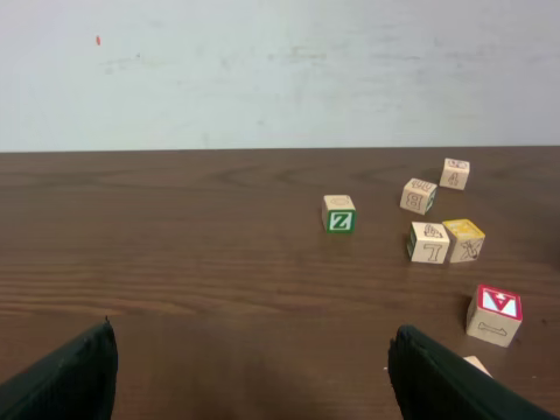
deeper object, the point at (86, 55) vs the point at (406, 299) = The point at (86, 55).
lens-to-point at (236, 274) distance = 14 inches.
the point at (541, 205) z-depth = 19 inches.
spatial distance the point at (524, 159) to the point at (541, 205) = 6 inches.
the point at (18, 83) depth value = 21 inches.
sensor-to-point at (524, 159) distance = 24 inches.
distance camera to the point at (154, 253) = 15 inches.
